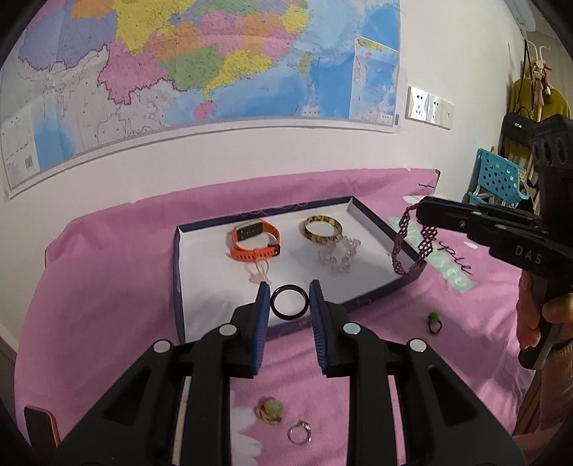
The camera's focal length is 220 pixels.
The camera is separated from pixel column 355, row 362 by 6.3 centimetres.
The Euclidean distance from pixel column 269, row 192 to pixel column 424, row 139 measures 47.5 centimetres.
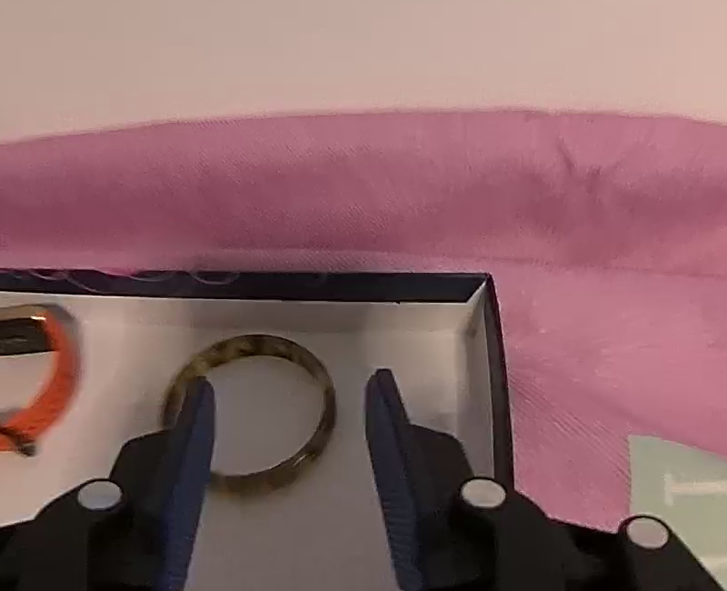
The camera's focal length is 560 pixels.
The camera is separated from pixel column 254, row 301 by 20.4 centimetres.
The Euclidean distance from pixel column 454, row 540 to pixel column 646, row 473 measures 11.8 centimetres.
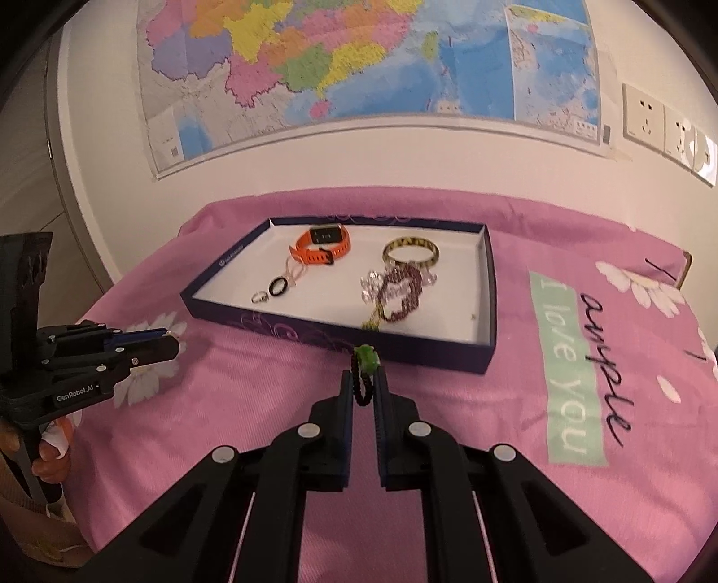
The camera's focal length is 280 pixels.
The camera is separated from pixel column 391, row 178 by 37.7 centimetres.
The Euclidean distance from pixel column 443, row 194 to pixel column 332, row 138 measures 18.8 centimetres.
